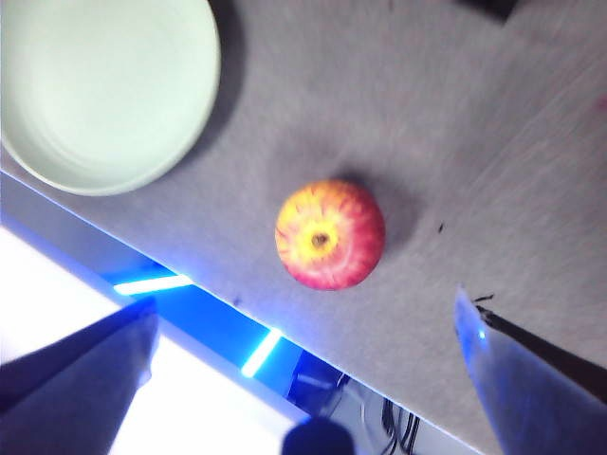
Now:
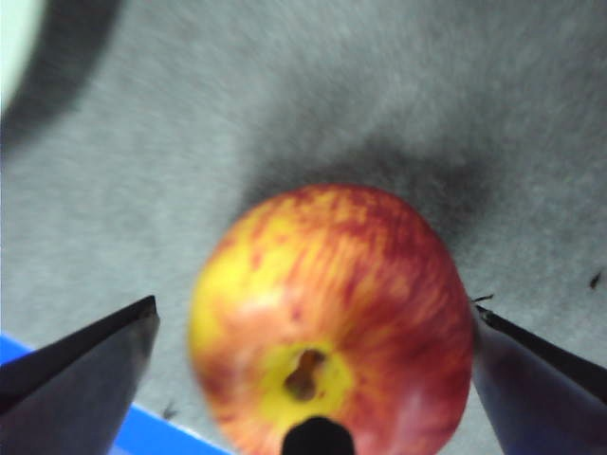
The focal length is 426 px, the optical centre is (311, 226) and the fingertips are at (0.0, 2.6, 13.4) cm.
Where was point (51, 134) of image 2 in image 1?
[199, 160]
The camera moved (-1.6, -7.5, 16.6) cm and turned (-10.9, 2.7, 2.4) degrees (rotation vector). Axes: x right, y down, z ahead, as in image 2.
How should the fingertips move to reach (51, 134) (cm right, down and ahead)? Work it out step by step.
Same point in image 1: (199, 160)
Lens distortion: small
With the camera's turn undone = (199, 160) rotated by (10.9, -2.7, -2.4) degrees = (166, 77)
Parallax in x = 166 - 51 = 115 px
Pixels from centre = 166 - 311 = -145 px
Depth = (focal length * move right - pixels from centre * move ahead) / parallax = (426 * (-1.6) - (-145) * 16.6) / 115 = (-681.6 - (-2407)) / 115 = 1725.4 / 115 = 15.0 cm
Right of the camera = (x - centre x) * depth / focal length = (51 - 311) * 15.0 / 426 = -9.2 cm
Down from the camera = (y - centre y) * depth / focal length = (134 - 226) * 15.0 / 426 = -3.2 cm
Offset = (right, down, depth) - fingertips = (-9.2, -3.2, 15.0) - (0.0, 2.6, 13.4) = (-9.2, -5.8, 1.6) cm
Between the fingers? no
